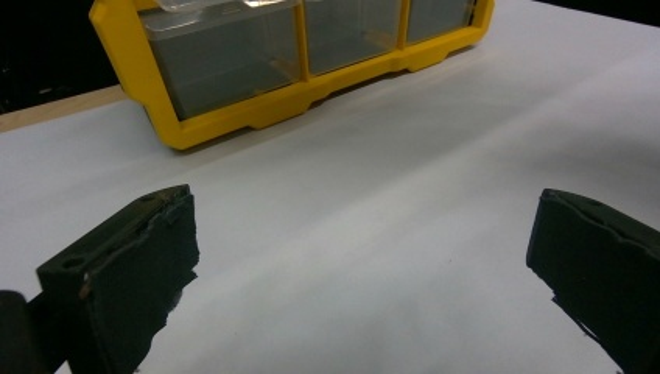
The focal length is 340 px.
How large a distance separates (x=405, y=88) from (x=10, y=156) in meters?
0.364

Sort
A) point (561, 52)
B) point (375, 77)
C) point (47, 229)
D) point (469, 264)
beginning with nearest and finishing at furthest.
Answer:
point (469, 264) < point (47, 229) < point (375, 77) < point (561, 52)

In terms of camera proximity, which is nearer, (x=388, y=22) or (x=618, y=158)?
(x=618, y=158)

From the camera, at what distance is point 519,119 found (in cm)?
30.3

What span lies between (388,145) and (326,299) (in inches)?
5.76

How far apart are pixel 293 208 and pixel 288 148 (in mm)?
68

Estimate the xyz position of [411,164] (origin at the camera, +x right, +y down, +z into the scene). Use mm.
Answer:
(63, -18, 262)

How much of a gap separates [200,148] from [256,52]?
0.092 m

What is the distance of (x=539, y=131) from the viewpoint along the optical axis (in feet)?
0.947

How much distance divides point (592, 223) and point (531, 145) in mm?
234

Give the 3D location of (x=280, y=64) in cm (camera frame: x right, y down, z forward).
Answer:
(-4.3, -10.6, 29.3)

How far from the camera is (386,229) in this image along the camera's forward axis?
21.5 cm

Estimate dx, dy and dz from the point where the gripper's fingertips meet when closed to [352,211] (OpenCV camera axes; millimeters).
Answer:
(6, 9, 115)

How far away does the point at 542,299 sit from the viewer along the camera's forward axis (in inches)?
6.97

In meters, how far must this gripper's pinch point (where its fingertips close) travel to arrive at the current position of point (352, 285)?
0.087

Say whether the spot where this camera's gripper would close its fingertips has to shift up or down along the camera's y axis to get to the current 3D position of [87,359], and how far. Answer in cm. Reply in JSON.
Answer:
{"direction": "down", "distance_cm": 2.0}

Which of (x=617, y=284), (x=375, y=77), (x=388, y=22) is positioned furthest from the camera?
(x=375, y=77)

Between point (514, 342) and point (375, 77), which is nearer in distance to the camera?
point (514, 342)

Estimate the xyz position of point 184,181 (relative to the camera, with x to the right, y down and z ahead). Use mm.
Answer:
(-110, -4, 255)

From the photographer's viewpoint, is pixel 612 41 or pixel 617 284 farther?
pixel 612 41

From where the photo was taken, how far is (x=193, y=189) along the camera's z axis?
0.814ft

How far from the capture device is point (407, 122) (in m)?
0.304

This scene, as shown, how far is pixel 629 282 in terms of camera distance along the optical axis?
65mm

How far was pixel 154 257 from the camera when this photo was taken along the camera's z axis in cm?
6.4

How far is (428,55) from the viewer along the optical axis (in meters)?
0.376

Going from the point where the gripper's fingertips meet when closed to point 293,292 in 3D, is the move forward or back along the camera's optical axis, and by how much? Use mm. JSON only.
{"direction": "forward", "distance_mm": 72}

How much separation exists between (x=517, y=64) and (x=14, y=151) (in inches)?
20.03
